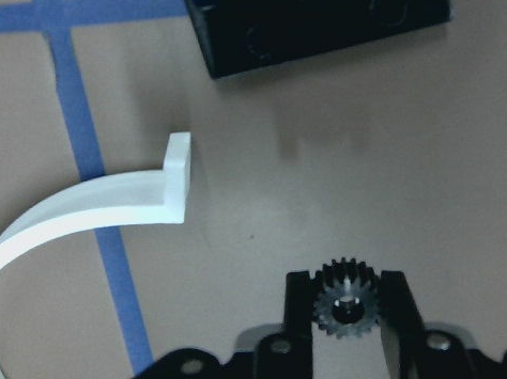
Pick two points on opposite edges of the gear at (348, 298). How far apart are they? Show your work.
Real size ≈ 1.7 cm
Edge pixels: (317, 298), (378, 298)
Apparent size = 378 − 317 = 61 px
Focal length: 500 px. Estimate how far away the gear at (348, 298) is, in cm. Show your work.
Depth = focal length × real size ÷ apparent size = 500 × 1.7 ÷ 61 = 13.9 cm
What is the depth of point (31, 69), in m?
0.176
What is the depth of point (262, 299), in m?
0.218
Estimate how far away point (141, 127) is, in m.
0.187
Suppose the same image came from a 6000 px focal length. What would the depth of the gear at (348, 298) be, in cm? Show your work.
Depth = focal length × real size ÷ apparent size = 6000 × 1.7 ÷ 61 = 167.2 cm
